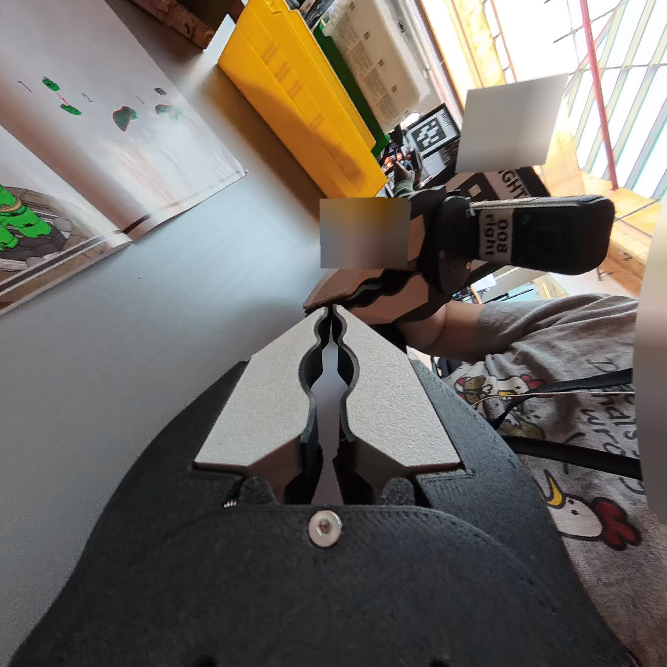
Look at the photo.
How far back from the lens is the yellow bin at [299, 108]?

approximately 0.405 m

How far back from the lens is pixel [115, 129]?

approximately 0.189 m

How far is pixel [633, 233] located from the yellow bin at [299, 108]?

approximately 6.250 m

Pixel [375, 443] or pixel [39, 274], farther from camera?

pixel [39, 274]

